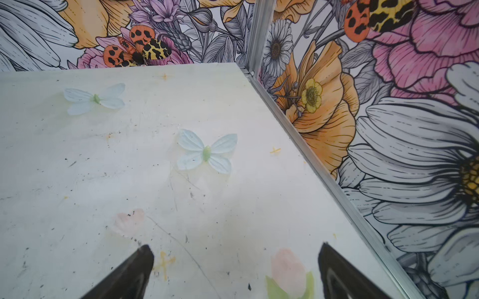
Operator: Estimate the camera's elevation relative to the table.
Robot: The camera is at 22.1 centimeters.
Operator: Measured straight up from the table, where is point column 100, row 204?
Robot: It's 0.0 centimeters up.
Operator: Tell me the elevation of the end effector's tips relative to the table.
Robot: I'd estimate 11.7 centimeters.
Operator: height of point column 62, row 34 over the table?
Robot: Its height is 5.1 centimeters.
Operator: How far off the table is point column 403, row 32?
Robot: Its height is 17.5 centimeters.
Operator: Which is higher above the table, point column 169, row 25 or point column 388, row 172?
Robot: It's point column 169, row 25.
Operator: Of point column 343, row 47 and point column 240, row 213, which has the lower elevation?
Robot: Point column 240, row 213 is lower.
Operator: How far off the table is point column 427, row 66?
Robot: Its height is 15.9 centimeters.
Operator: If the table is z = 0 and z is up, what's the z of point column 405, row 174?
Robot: It's 5.3 centimeters up.
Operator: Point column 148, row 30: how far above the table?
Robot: Its height is 5.9 centimeters.
